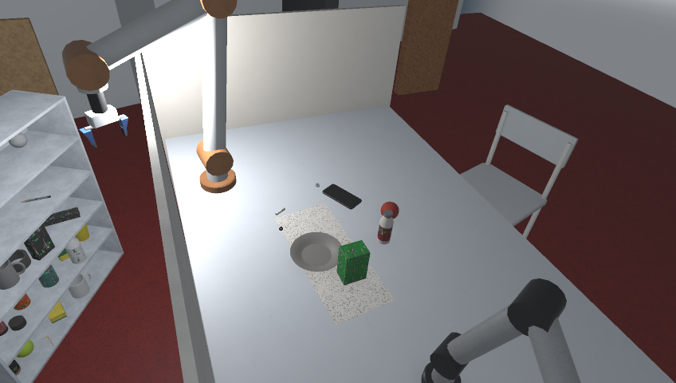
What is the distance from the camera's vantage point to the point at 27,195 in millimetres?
1882

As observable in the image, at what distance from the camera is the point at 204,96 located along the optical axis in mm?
1429

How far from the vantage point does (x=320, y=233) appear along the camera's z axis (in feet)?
4.830

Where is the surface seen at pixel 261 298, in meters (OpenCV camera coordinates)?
(-0.230, 0.324, 1.273)

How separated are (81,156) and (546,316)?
2055 millimetres

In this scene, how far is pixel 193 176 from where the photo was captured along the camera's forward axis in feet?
5.591

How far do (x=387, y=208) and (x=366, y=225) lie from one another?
98mm

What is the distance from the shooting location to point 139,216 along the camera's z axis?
2.667 meters

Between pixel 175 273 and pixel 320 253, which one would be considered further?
pixel 320 253

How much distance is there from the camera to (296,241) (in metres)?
1.436

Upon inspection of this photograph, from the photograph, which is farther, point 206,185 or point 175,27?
point 206,185

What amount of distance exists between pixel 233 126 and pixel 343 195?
701mm

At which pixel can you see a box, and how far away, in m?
(352, 262), 1.273 m

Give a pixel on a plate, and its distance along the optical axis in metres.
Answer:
(315, 251), 1.428 metres

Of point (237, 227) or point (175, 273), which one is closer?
point (175, 273)

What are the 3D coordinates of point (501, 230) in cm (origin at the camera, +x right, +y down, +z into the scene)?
(61.6, 14.5, 158.0)

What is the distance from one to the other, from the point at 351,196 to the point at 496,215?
568mm

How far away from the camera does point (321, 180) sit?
1.740 metres

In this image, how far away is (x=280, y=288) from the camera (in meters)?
1.307

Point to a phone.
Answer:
[342, 196]

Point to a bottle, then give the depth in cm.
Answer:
(385, 227), 143.2 cm
